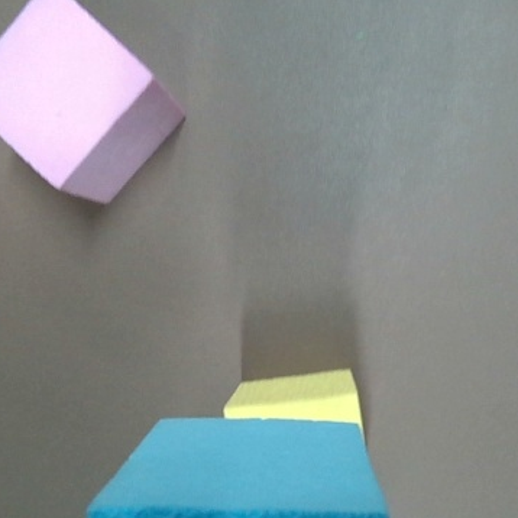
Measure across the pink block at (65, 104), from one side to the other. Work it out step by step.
Real size: about 6.3 cm
Opposite edges: (19, 154), (121, 44)
Apparent size = sqrt((121 - 19)^2 + (154 - 44)^2) = 150 px
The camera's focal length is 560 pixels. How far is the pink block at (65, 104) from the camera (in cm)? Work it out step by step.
Depth = focal length * real size / apparent size = 560 * 6.3 / 150 = 23.5 cm
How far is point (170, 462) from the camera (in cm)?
12.9
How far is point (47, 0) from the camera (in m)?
0.230
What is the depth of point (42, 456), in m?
0.316
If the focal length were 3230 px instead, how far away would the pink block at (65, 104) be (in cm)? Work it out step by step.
Depth = focal length * real size / apparent size = 3230 * 6.3 / 150 = 135.7 cm
